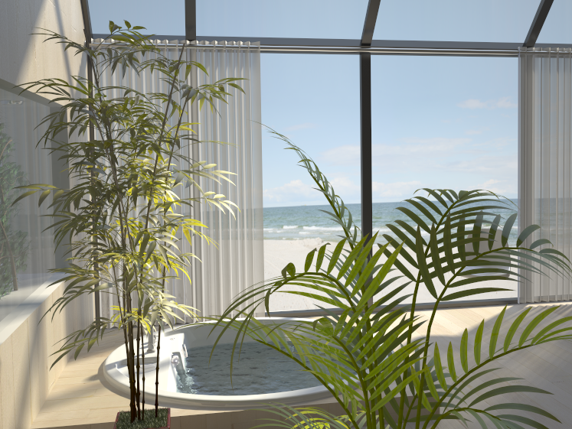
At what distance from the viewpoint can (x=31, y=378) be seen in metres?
3.00

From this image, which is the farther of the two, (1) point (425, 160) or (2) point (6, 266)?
(1) point (425, 160)

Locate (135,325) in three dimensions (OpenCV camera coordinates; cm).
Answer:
(-111, 82, 512)

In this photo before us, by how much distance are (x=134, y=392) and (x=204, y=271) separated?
2.54 m

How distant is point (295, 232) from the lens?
51.5 ft

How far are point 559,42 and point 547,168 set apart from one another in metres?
10.9

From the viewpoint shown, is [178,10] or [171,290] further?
[178,10]

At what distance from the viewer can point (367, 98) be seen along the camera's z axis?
207 inches

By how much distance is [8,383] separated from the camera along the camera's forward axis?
2620mm

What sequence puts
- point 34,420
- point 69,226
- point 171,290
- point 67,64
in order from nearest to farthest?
point 69,226 → point 34,420 → point 67,64 → point 171,290

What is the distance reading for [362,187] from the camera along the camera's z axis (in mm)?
5310

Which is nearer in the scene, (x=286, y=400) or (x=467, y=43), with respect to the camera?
(x=286, y=400)

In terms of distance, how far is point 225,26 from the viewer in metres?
15.1

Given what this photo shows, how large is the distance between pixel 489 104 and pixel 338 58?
362 centimetres

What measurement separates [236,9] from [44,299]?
12.8m

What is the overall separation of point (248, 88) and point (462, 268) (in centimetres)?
364

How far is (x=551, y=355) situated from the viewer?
4132 millimetres

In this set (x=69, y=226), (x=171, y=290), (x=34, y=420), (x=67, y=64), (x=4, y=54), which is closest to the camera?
(x=69, y=226)

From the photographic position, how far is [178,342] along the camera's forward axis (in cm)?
422

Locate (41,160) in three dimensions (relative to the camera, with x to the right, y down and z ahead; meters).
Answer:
(-1.24, -0.27, 3.51)

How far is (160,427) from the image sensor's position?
8.31 feet

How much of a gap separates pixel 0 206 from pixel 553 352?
3293mm

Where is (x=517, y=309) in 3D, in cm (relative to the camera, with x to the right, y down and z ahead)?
(186, 76, 538)
